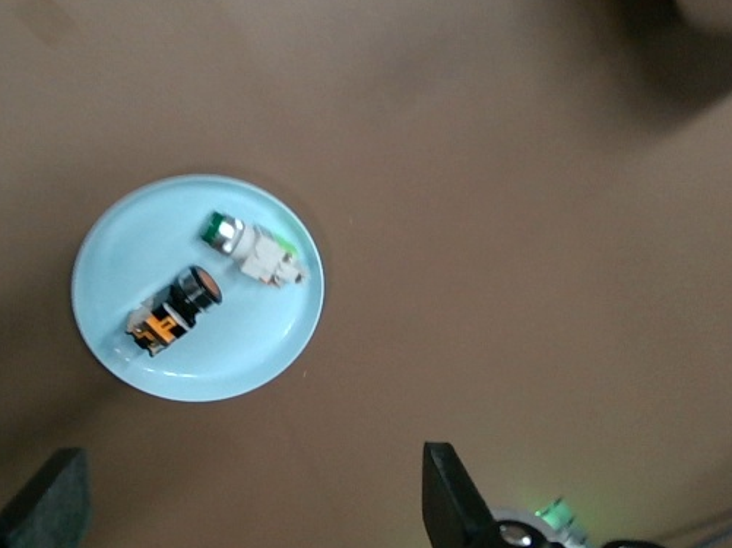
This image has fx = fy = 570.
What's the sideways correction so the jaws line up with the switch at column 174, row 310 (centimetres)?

7.6 centimetres to the left.

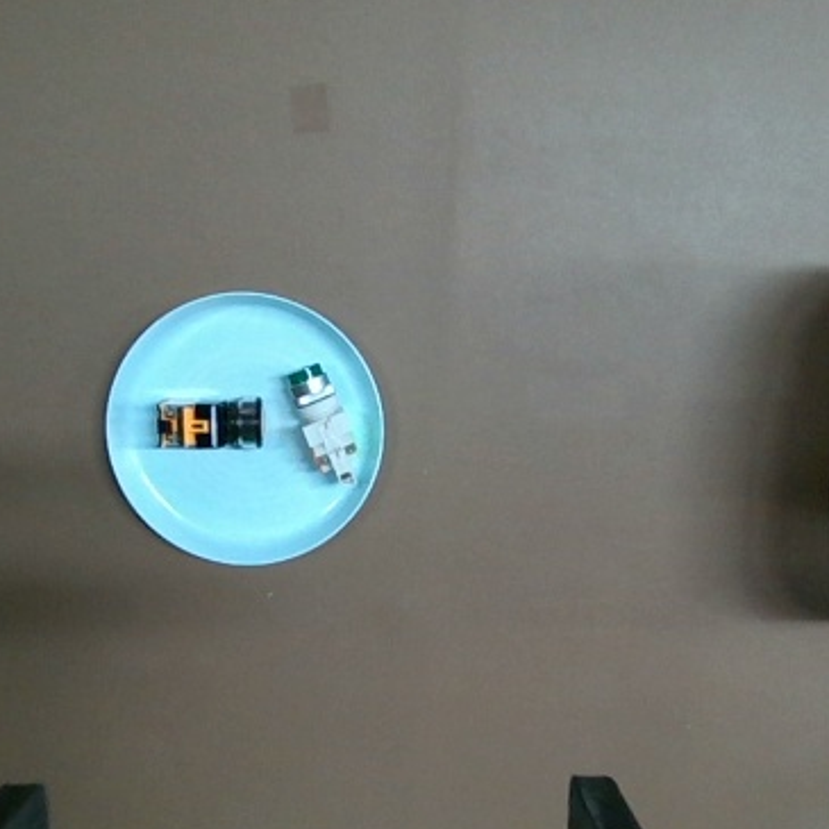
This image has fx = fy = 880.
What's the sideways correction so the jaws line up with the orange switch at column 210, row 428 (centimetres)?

9.8 centimetres to the left.

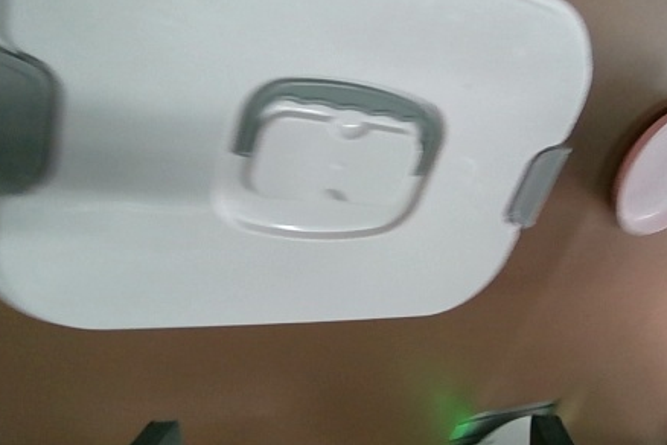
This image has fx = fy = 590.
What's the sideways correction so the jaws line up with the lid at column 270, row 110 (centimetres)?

5.4 centimetres to the left.

